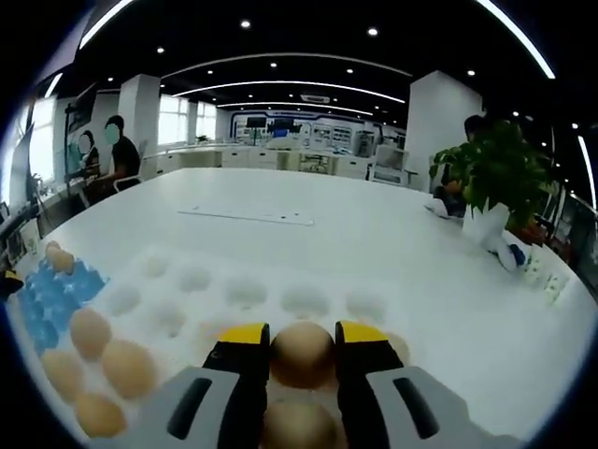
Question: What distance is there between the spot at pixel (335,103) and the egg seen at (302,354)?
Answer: 21.6 feet

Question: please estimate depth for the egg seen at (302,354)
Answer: 0.3 feet

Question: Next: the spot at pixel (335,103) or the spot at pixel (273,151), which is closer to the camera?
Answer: the spot at pixel (273,151)

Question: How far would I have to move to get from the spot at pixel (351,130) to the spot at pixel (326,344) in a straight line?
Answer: 21.3 feet

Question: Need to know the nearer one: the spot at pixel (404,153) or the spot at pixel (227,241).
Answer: the spot at pixel (227,241)

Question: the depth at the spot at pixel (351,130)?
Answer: 18.0 feet

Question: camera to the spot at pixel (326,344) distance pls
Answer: 0.3 feet

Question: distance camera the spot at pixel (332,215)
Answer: 1.4 feet

